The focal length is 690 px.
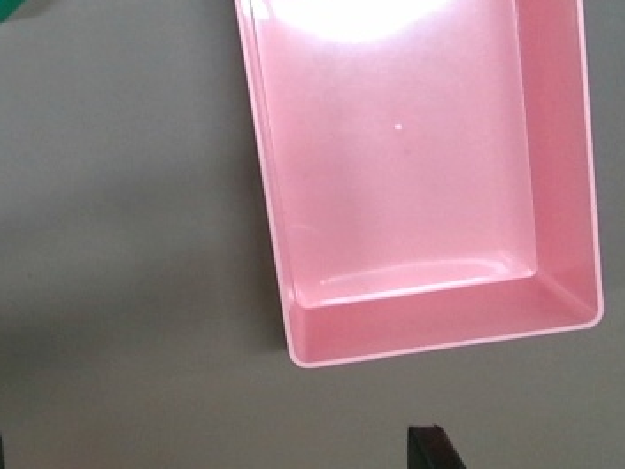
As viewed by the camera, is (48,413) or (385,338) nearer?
(385,338)

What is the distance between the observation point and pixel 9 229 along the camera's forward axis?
595 millimetres

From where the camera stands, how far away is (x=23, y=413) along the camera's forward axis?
63.9cm

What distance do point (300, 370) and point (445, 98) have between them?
279 millimetres

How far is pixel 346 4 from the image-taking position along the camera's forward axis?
567 millimetres

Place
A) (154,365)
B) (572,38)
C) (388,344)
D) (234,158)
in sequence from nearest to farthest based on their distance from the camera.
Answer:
(572,38) → (388,344) → (234,158) → (154,365)

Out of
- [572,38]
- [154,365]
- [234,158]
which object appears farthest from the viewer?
[154,365]

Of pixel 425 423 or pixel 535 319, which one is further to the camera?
pixel 425 423

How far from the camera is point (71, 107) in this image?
1.881 feet

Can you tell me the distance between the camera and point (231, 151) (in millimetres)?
593

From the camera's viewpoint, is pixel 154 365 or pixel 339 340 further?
pixel 154 365

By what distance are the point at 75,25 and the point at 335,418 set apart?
42.8 cm

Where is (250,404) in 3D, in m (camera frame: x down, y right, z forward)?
(0.159, -0.059, 0.653)

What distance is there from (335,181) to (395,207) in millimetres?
59

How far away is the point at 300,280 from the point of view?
0.627 metres

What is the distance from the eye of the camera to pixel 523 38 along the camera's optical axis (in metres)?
0.576

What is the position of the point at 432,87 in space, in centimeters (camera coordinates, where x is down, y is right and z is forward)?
(-12.6, 10.2, 59.0)

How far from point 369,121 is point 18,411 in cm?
42.5

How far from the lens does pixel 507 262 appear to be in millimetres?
635

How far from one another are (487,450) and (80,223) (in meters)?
0.437

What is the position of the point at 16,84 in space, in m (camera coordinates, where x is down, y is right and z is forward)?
(-0.130, -0.256, 0.564)

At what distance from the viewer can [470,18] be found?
577mm

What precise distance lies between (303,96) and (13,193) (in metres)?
0.271
